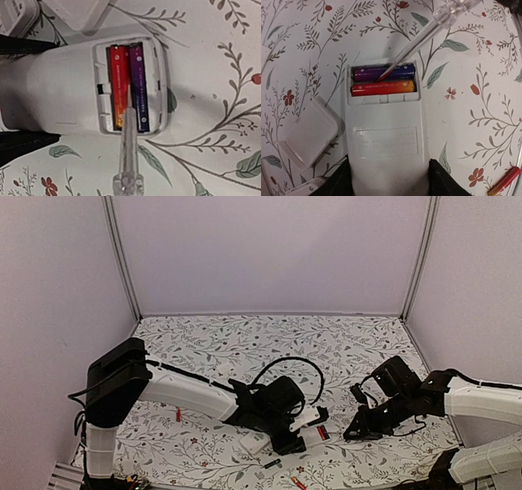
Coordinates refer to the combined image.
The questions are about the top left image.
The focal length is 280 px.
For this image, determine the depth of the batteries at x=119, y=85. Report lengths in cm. Roughly 14.3 centimetres.
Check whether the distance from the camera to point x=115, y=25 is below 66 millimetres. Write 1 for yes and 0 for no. 0
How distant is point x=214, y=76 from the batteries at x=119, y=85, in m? Roughly 0.048 metres.
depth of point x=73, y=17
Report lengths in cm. Roughly 16.5 centimetres.
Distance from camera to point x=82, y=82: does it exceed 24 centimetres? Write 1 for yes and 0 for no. 0
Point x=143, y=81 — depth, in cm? Roughly 13.9 centimetres.
